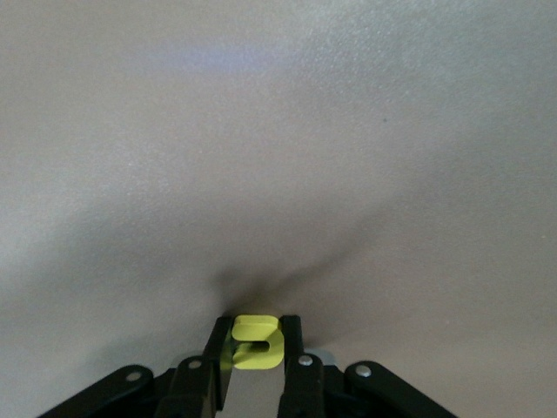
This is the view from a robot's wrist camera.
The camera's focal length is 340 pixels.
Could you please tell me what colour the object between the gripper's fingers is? It is yellow.
For my depth test, please say which of point (x=332, y=26) and the yellow letter at (x=255, y=341) is the farther object. The yellow letter at (x=255, y=341).
How much further from the lens than point (x=351, y=375) is point (x=486, y=118)? ~27 mm.
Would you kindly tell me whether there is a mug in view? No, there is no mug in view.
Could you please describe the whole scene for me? A black gripper with visible metal screws reaches in from the bottom edge, holding a small, yellow, curved piece that looks like a letter or number between its fingers. Behind it is a plain, pale greyish surface with soft shadows around the gripper. The rest of the view is almost empty.
